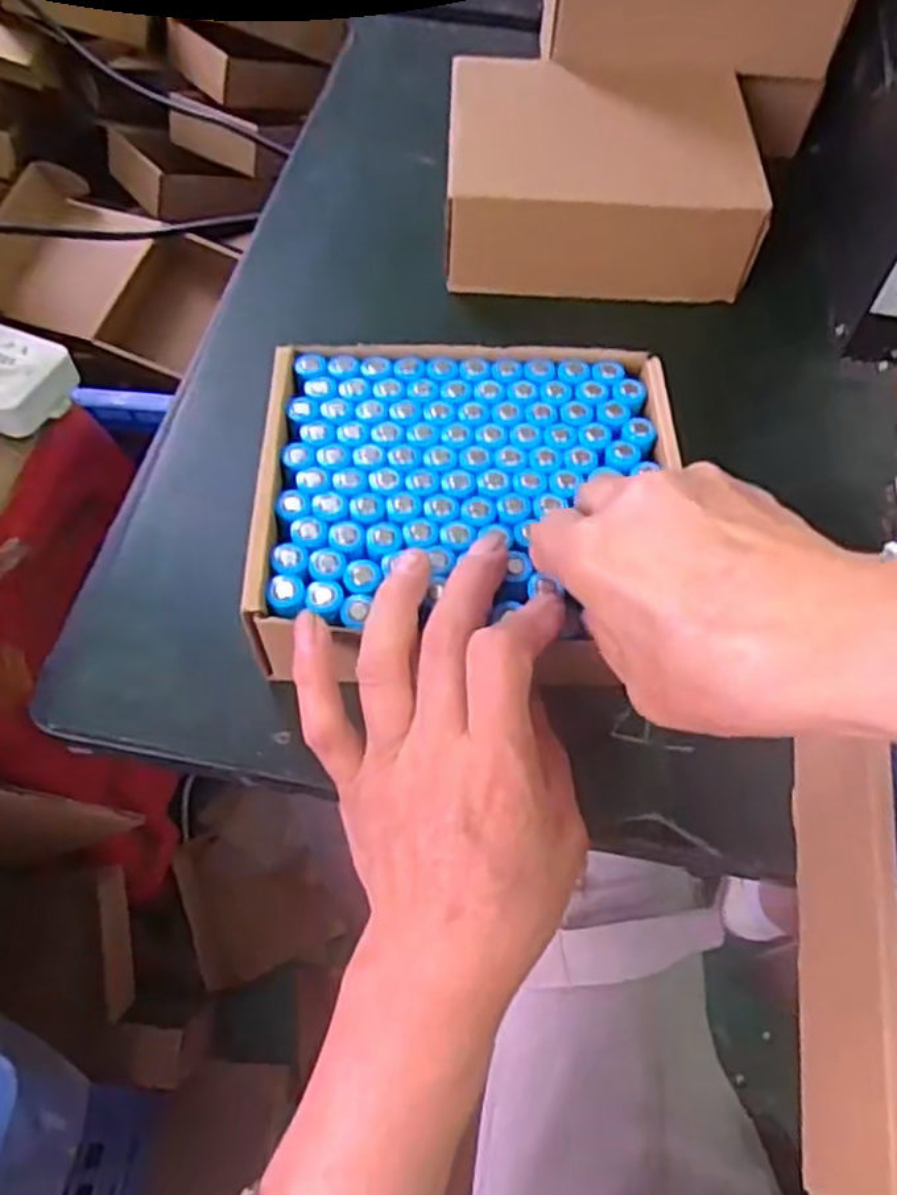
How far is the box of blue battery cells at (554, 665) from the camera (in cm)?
34.3
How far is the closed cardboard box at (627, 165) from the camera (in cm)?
47.2
